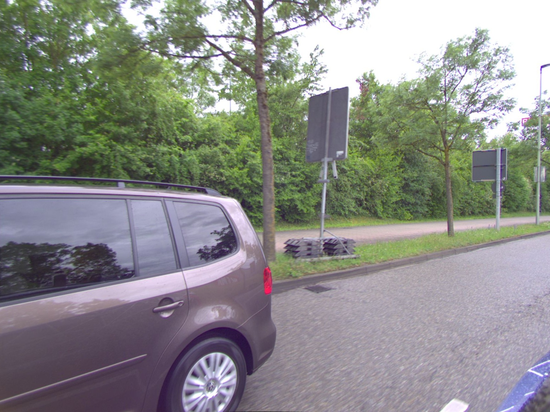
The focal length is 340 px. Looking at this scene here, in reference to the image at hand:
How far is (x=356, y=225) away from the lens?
18752mm

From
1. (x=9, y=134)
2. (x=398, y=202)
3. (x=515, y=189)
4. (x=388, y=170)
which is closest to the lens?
(x=9, y=134)

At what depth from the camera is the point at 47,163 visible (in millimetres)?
10636

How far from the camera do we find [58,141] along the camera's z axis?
1096cm

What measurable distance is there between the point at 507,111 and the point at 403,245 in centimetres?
633

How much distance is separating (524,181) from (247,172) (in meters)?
43.4

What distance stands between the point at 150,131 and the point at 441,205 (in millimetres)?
24972

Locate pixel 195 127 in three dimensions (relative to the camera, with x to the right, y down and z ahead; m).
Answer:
(-3.44, -3.26, 14.65)

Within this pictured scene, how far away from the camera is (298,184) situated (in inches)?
736

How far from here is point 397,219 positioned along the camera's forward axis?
25202 millimetres

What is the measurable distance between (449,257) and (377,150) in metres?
15.1

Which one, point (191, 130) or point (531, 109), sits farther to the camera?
point (531, 109)

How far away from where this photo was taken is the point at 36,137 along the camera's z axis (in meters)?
10.4

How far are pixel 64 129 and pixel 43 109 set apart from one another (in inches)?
37.8

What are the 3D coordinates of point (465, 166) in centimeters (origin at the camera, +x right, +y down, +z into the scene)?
(1718, -347, 3121)

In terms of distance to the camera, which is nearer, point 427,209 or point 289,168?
point 289,168

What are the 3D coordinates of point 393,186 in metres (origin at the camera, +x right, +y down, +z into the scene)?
(8.38, -1.35, 24.50)

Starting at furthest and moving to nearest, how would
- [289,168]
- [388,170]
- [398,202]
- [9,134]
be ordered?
[398,202] > [388,170] > [289,168] > [9,134]

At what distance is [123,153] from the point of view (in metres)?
11.2

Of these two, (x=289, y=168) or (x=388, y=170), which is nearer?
(x=289, y=168)

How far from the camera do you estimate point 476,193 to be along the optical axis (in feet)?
109

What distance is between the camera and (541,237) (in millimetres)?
16682

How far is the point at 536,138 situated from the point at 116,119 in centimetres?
2795
